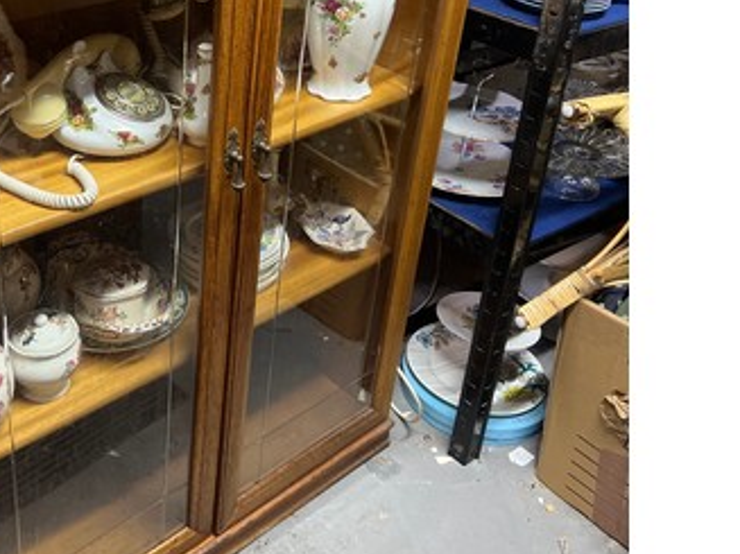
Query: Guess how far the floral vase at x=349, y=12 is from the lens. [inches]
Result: 65.1
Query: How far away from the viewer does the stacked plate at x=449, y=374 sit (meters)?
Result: 2.148
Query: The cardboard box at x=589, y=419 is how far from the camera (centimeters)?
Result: 192.0
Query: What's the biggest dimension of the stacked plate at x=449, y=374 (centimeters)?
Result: 26.2
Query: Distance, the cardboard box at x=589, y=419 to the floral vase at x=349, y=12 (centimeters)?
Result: 78.1
